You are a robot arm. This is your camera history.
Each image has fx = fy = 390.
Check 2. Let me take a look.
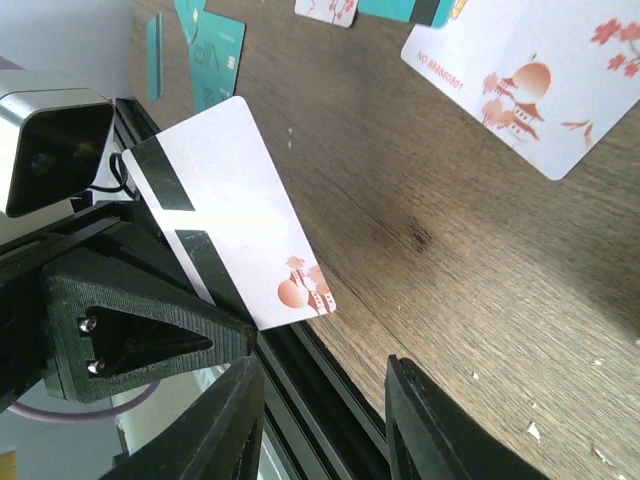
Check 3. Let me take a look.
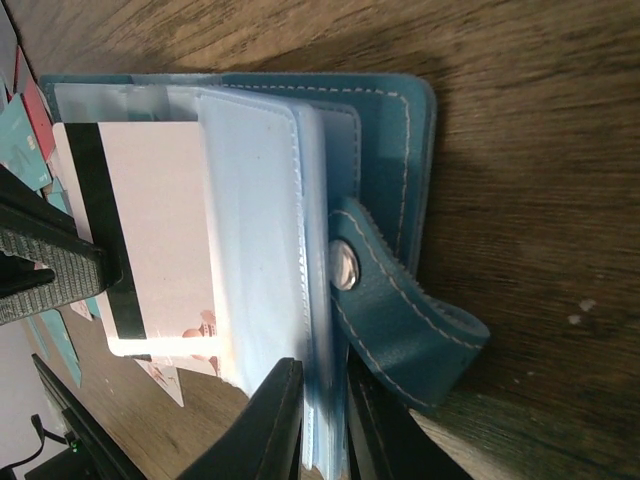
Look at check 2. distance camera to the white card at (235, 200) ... 14.1cm
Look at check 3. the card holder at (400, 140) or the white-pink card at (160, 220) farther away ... the white-pink card
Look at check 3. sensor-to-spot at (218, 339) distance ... 12.9cm
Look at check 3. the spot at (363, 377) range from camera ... 8.0cm
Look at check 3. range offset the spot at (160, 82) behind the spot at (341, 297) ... 4.0cm
